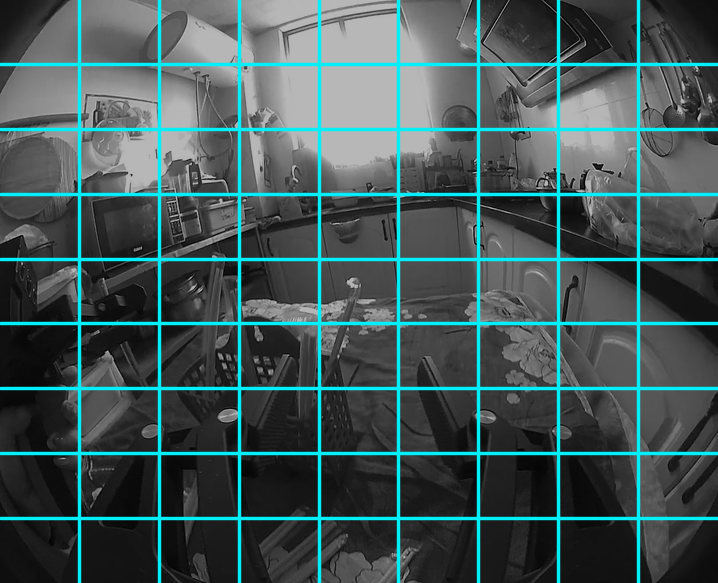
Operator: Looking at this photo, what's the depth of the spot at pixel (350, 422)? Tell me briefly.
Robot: 27.2 cm.
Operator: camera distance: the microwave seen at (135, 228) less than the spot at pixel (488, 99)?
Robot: Yes
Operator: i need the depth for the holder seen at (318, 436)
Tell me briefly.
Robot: The camera is 20.2 cm from the holder seen at (318, 436).
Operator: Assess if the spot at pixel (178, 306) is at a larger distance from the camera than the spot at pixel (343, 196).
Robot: No
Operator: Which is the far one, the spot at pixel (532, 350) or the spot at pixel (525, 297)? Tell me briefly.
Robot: I think the spot at pixel (525, 297).
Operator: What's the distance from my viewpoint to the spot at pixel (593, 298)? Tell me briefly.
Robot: 36.3 cm.
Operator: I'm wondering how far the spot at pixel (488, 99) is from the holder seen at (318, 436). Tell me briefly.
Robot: About 241.5 cm, straight-line.
